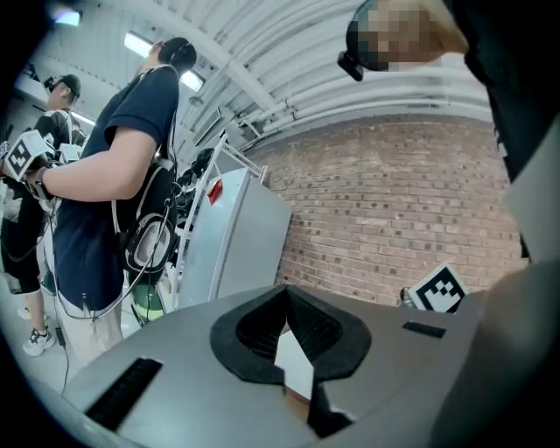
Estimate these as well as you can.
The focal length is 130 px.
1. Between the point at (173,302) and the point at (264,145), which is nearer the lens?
the point at (173,302)
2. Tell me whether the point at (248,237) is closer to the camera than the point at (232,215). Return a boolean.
false
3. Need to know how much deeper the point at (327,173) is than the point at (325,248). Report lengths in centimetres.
15.8 centimeters
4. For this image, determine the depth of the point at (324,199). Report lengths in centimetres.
101.6 centimeters
